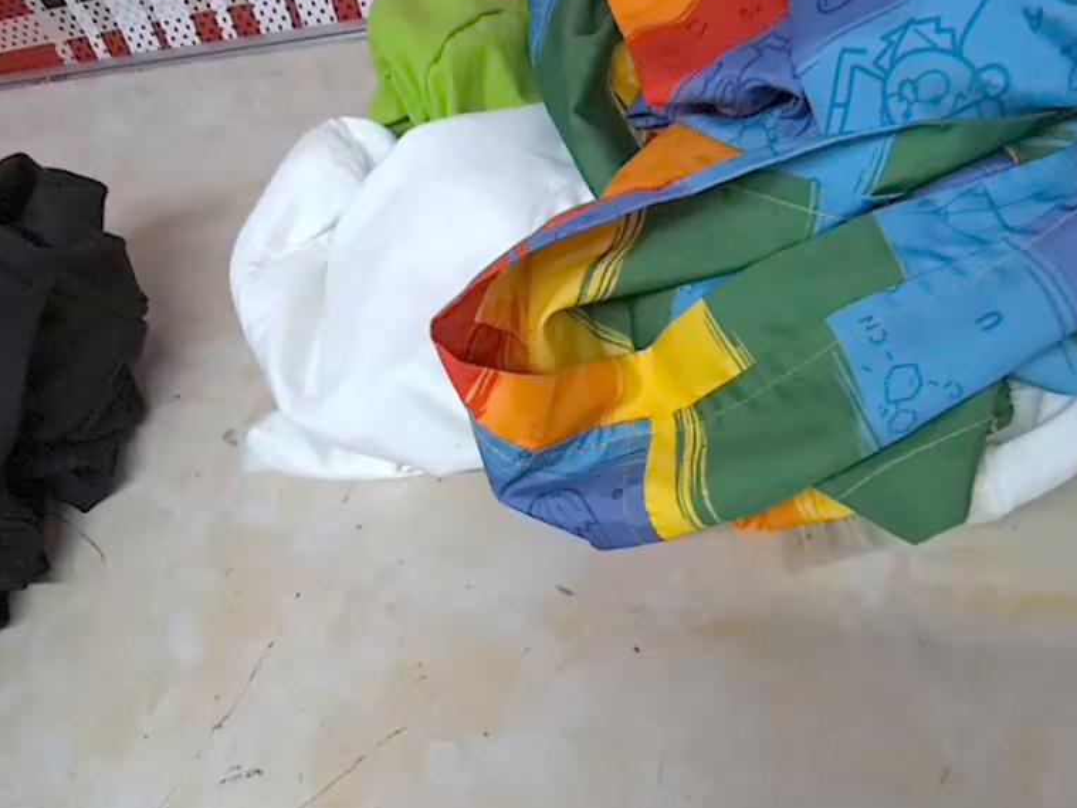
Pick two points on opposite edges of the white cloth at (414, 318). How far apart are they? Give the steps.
True span ≈ 12.6 cm
Edges: (403, 136), (425, 474)
Apparent span = √((425 − 403)² + (474 − 136)²) = 339 px
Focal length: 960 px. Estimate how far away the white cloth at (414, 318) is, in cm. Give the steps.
Distance = focal length × true span / apparent span = 960 × 12.6 / 339 = 35.7 cm
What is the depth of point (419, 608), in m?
0.354
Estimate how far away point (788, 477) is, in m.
0.270
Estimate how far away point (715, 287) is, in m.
0.279
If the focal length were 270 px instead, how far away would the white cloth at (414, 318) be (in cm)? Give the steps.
Distance = focal length × true span / apparent span = 270 × 12.6 / 339 = 10.0 cm
